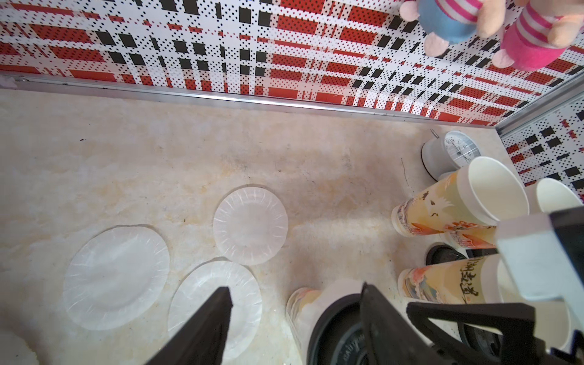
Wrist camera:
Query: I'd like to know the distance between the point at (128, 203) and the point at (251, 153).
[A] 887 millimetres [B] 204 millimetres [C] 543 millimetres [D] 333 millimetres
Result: B
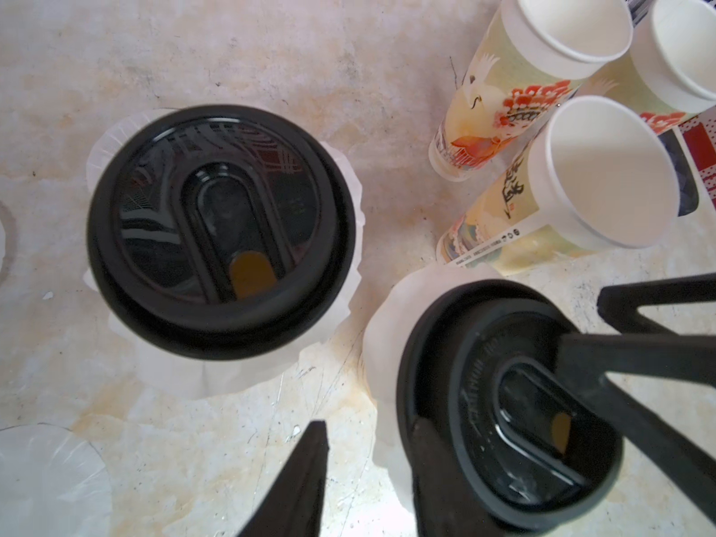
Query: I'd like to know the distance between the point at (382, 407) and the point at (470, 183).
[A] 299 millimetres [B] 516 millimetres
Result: A
